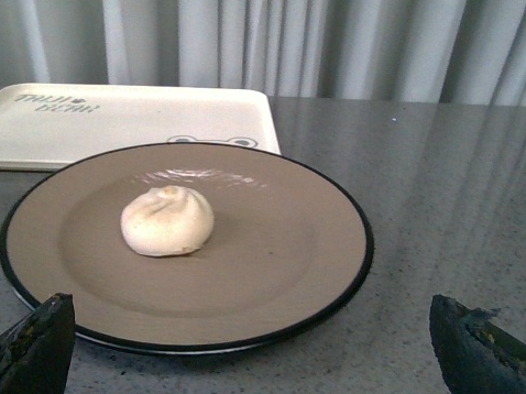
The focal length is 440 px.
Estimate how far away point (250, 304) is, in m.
0.251
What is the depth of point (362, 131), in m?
0.554
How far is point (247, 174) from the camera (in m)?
0.348
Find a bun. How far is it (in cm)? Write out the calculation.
Pixel: (168, 220)
Edges: (120, 224), (213, 217)
Size in pixels = sqrt((213 - 120)^2 + (224 - 217)^2) = 93 px
Physical size ≈ 5.9 cm
Distance from the camera = focal length * physical size / size in pixels = 440 * 5.9 / 93 = 27.9 cm
